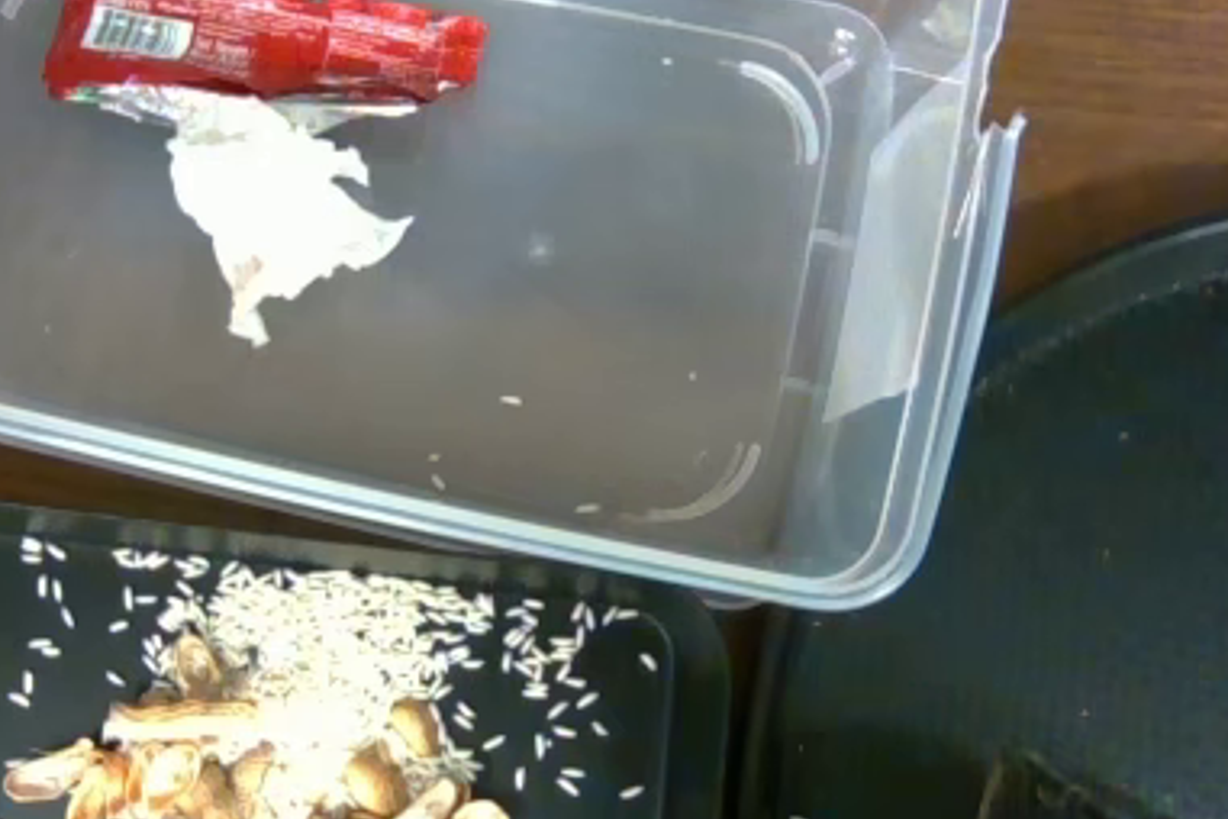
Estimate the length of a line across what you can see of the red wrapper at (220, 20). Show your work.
Physical span ≈ 13.8 cm
Opposite edges: (63, 19), (482, 23)
Apparent span = √((482 − 63)² + (23 − 19)²) = 419 px
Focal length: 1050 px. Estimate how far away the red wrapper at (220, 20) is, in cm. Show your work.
Depth = focal length × physical span / apparent span = 1050 × 13.8 / 419 = 34.6 cm
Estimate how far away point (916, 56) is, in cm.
28.8
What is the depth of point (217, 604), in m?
0.32
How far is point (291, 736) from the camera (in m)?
0.31
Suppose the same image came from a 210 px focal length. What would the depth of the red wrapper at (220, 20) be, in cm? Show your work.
Depth = focal length × physical span / apparent span = 210 × 13.8 / 419 = 6.9 cm
